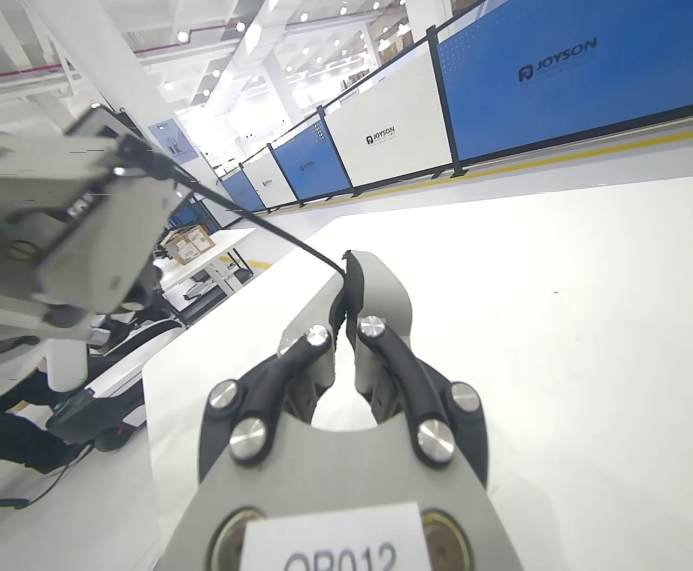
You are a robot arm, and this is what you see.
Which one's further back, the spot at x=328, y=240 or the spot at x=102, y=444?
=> spot at x=102, y=444
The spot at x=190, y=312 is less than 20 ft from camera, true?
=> yes
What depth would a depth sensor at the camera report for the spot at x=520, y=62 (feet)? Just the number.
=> 5.3
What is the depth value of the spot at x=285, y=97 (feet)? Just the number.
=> 16.6
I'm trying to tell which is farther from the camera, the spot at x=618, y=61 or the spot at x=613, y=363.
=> spot at x=618, y=61
